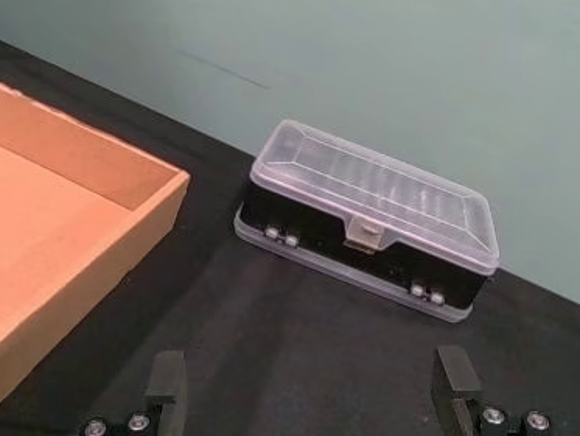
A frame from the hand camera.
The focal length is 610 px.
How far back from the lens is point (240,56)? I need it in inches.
28.6 in.
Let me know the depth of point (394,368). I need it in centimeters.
33.6 cm.
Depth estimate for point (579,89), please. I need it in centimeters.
63.0 cm.
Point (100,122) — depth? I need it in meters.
0.437 m.
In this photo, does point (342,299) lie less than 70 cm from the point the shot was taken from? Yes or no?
Yes.
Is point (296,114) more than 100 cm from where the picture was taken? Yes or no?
No.
